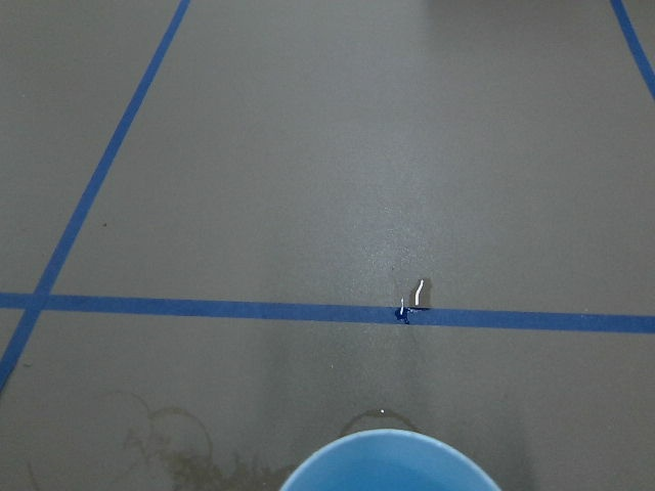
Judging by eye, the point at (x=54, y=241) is 300 millimetres from the camera.
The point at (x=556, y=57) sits 377 millimetres from the camera.
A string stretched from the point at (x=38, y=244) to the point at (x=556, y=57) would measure 404 millimetres.
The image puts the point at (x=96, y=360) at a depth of 252 millimetres.
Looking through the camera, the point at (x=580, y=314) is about 250 millimetres away.
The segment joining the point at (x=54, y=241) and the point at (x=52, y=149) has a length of 91 millimetres.
